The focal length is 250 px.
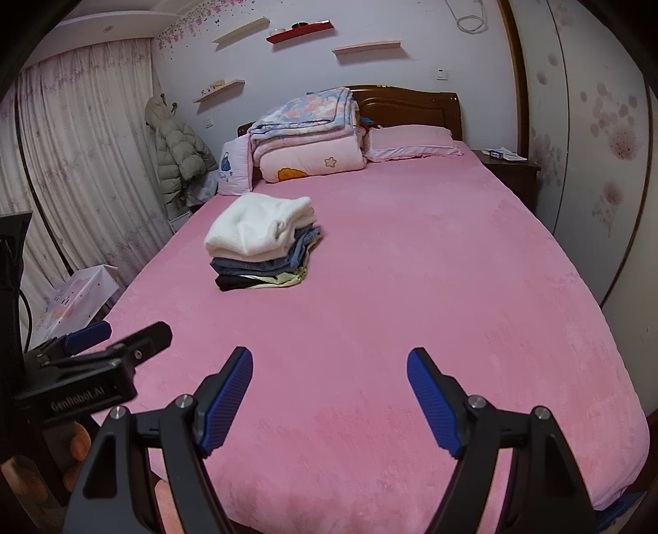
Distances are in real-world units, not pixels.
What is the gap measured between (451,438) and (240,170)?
160.6cm

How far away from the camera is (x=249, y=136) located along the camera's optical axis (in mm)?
1269

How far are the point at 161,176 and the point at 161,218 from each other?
0.481 metres

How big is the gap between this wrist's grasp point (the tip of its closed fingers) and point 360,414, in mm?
297

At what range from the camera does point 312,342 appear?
19.87 inches

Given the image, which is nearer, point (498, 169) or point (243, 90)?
point (498, 169)

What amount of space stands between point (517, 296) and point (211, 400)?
1.981ft

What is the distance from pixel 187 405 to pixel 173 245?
128.8 centimetres

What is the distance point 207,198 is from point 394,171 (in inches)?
59.49

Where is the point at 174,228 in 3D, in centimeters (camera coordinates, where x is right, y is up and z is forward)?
(-143.2, 50.6, 196.1)

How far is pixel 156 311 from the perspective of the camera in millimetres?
709

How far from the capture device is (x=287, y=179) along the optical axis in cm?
140.6

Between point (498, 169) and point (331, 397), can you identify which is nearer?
point (331, 397)

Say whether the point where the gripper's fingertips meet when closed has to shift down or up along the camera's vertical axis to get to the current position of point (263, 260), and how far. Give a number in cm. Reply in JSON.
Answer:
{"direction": "up", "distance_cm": 9.7}

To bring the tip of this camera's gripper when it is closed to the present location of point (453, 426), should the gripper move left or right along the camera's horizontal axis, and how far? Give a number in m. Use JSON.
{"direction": "right", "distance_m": 0.041}

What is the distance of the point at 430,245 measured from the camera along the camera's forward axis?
67.0cm

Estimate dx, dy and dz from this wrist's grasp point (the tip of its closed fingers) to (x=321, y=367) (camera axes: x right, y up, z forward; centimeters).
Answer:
(-1.8, -12.1, 32.5)

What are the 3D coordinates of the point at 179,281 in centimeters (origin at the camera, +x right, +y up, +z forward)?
(-55.7, 0.7, 81.6)

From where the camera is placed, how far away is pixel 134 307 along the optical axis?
2.507 feet

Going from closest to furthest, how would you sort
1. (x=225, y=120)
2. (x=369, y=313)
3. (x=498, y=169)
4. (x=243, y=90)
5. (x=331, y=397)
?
(x=331, y=397), (x=369, y=313), (x=498, y=169), (x=243, y=90), (x=225, y=120)

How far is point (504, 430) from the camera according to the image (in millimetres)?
61

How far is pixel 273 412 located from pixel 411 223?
2.239 feet

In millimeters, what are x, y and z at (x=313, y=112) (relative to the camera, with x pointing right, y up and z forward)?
(-92, 965, 1187)

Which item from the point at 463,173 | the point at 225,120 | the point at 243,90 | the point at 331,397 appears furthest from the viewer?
the point at 225,120

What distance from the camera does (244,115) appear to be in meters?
1.774

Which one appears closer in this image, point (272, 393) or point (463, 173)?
point (272, 393)

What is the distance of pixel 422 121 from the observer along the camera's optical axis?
57.79 inches
